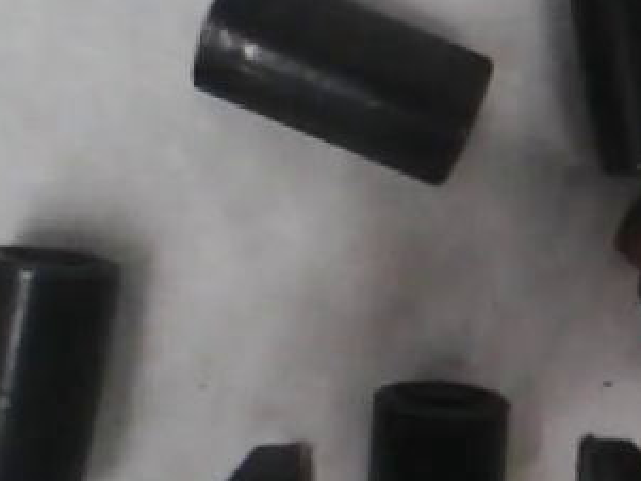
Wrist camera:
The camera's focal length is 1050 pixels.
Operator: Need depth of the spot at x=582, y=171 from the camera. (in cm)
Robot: Estimated at 13.4 cm.
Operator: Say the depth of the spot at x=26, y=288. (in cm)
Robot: I'd estimate 12.4 cm.
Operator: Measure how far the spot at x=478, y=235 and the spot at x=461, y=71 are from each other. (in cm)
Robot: Close to 2.5 cm.
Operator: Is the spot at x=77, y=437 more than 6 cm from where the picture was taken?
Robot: yes
